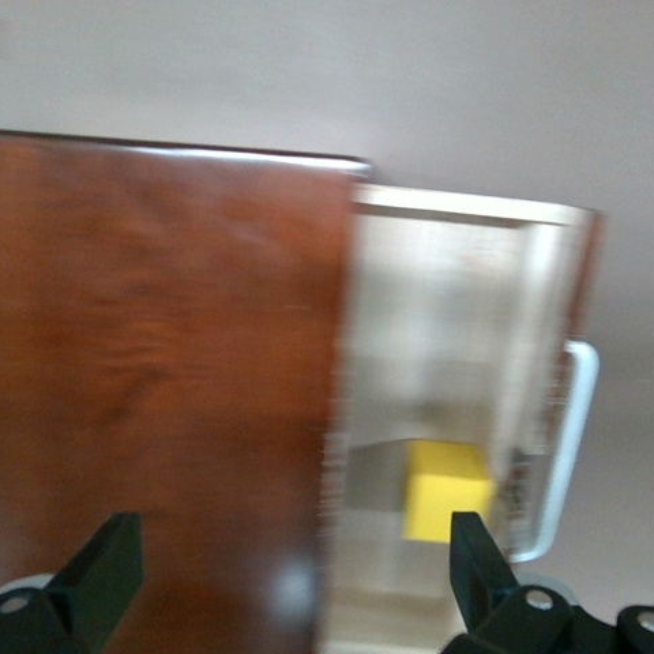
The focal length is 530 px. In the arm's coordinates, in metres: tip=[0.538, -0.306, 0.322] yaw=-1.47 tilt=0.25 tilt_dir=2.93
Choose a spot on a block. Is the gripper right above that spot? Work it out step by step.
Block: at (448, 497)
Spot straight below the gripper: (326, 380)
Offset right in the picture ≈ 0.075 m
Offset up in the picture ≈ -0.101 m
Picture right, in the arm's axes = (cos(yaw), sin(yaw)) = (cos(-1.47), sin(-1.47)) = (0.101, -0.995)
Picture up, in the arm's axes = (-sin(yaw), cos(yaw)) = (0.995, 0.101)
Move = offset right * picture right + offset up * picture up = 0.075 * (0.101, -0.995) + (-0.101) * (0.995, 0.101) = (-0.093, -0.085) m
Target = tip + move = (0.538, -0.306) + (-0.093, -0.085) = (0.445, -0.391) m
Distance to move = sqrt((-0.093)^2 + (-0.085)^2) = 0.126 m
Lined up (within 0.02 m)? 0.126 >= 0.02, so no
